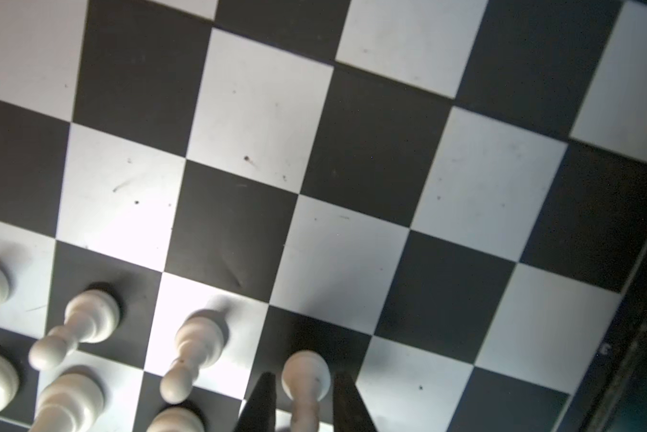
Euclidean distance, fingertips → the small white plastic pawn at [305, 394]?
I estimate 3 millimetres.
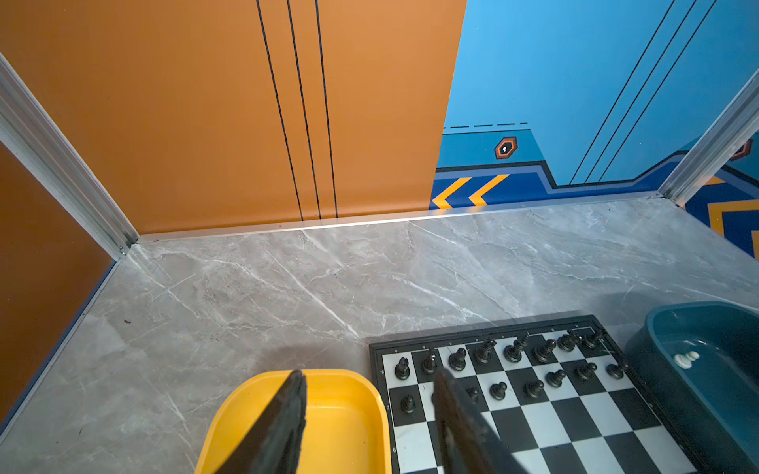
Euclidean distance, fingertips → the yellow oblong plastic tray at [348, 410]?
I estimate 248 millimetres.
